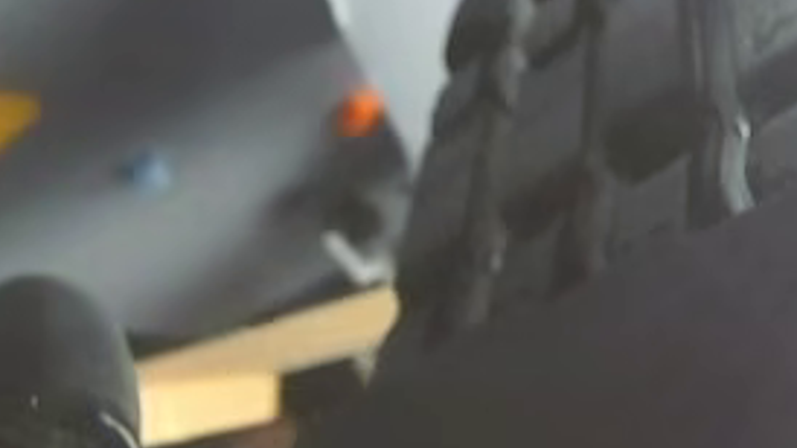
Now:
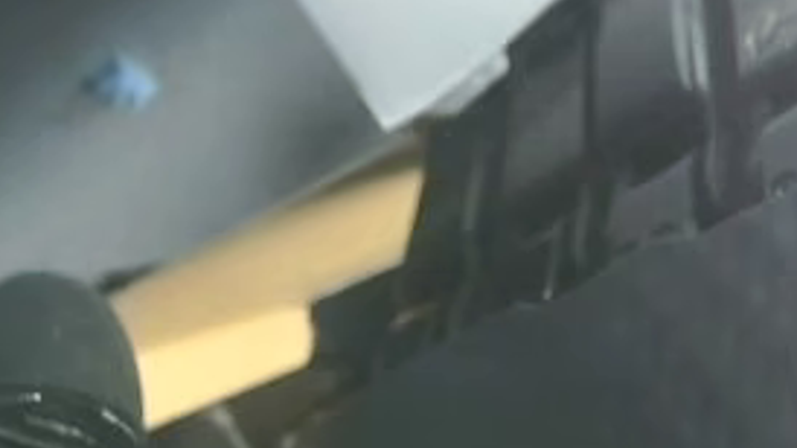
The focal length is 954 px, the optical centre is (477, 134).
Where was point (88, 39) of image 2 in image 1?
[143, 137]
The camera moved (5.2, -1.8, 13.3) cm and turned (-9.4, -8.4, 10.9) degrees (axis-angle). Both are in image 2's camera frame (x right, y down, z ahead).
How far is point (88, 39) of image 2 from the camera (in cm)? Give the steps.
In image 1: (143, 137)
Lens distortion: small
With the camera's turn undone = (143, 137) rotated by (9.4, 8.4, -10.9) degrees = (283, 31)
Parallax in x = 283 - 88 = 195 px
Pixels from centre = 283 - 477 = -194 px
Depth = (focal length × move right - pixels from centre × move ahead) / parallax = (954 × 5.2 - (-194) × 13.3) / 195 = (4960.8 - (-2580.2)) / 195 = 7541 / 195 = 38.7 cm
